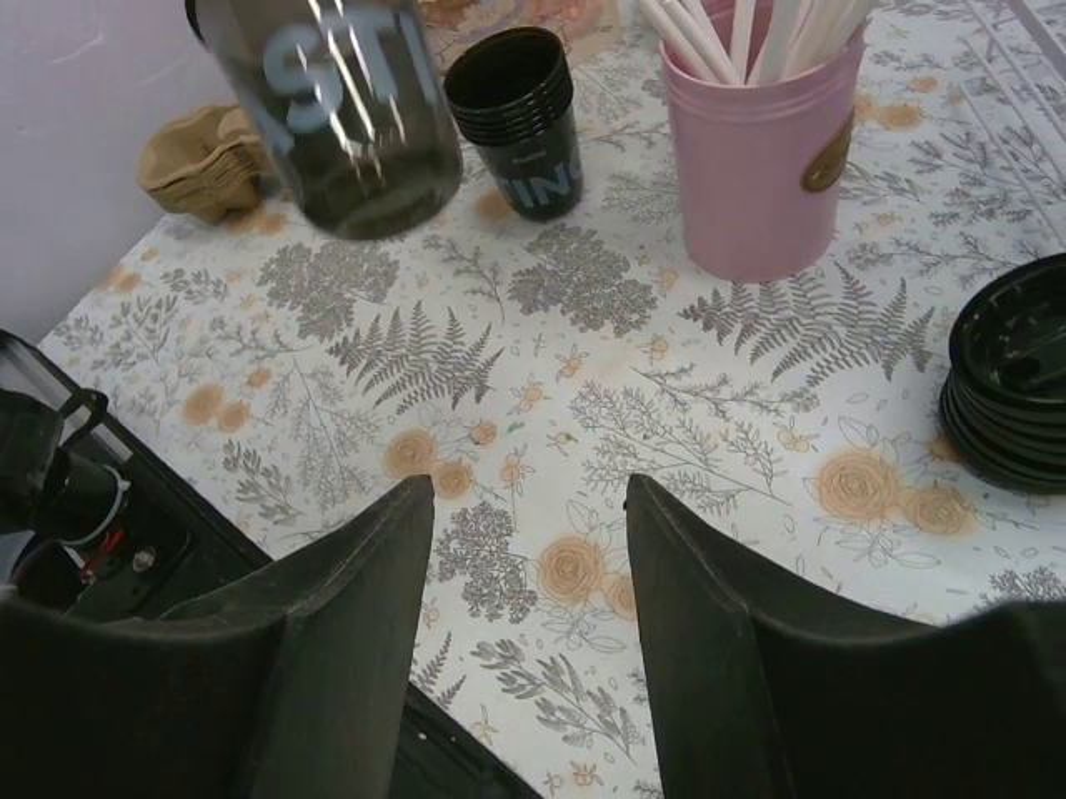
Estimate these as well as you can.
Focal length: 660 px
Report the longest visible dimension of the lidless black cup at (512, 112). Use centimeters. Roughly is fine. Answer: The physical length of the lidless black cup at (512, 112) comes to roughly 14 cm.
Width of the lidless black cup at (512, 112) greater than 3 cm? Return a boolean. Answer: true
How far away does the lidless black cup at (512, 112) sit from the point where this was shot (centimeters)? Roughly is fine. Answer: In camera coordinates, the lidless black cup at (512, 112) has a depth of 43 cm.
